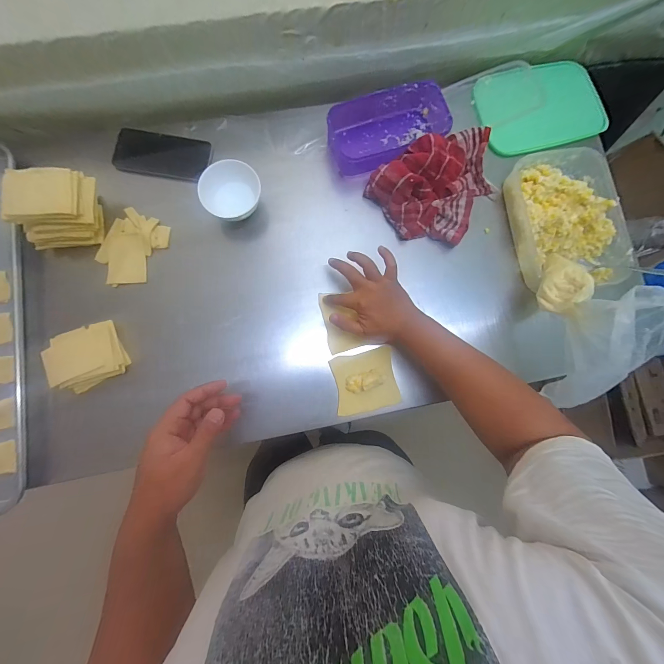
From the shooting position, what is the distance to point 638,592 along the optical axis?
16.9 centimetres

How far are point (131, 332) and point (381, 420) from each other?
57.9cm

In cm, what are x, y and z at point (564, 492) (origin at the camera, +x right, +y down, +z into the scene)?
(21.1, 14.6, 26.4)

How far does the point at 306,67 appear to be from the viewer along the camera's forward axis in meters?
0.514

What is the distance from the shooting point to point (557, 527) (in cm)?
22.4

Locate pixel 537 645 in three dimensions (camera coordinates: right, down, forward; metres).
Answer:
(0.112, 0.171, 0.158)

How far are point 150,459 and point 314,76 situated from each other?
65.6 centimetres

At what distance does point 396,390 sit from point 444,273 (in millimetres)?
243

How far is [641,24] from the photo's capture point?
0.575 meters

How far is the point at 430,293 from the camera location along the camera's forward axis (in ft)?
1.794

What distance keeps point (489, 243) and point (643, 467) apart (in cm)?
148.4

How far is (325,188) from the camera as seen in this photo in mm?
552

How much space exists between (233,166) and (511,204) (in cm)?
49.7

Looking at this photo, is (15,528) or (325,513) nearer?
(325,513)

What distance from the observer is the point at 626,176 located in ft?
2.526

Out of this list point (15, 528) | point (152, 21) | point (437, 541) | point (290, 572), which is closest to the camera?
point (437, 541)

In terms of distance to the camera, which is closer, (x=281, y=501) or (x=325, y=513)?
(x=325, y=513)

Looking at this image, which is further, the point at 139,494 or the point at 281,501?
the point at 281,501

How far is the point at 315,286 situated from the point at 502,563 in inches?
17.36

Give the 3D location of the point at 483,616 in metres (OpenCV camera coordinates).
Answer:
(0.089, 0.167, 0.171)

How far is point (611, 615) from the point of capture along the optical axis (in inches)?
6.46

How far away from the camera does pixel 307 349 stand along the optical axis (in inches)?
20.09

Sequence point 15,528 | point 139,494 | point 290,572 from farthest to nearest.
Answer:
1. point 15,528
2. point 139,494
3. point 290,572
